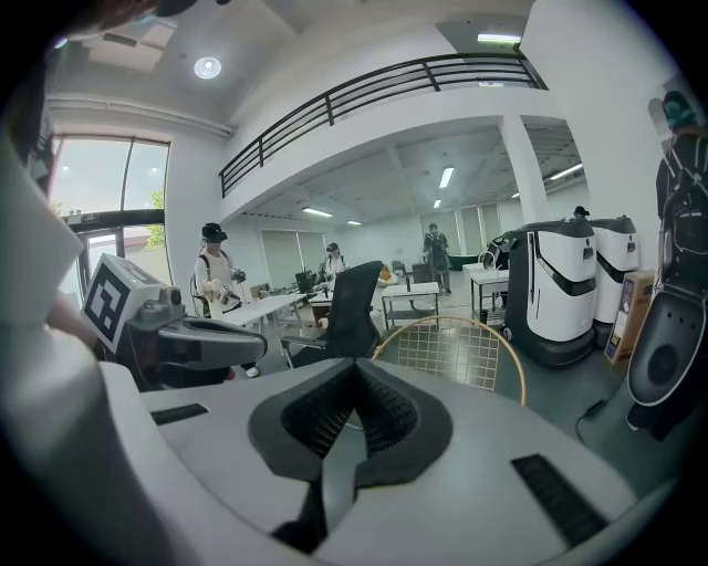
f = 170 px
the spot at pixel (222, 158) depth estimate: 293 centimetres
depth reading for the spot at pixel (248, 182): 251 centimetres
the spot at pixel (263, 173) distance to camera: 232 centimetres
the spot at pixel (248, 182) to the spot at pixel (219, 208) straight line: 126 centimetres
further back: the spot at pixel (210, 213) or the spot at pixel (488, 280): the spot at pixel (210, 213)
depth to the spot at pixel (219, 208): 302 centimetres
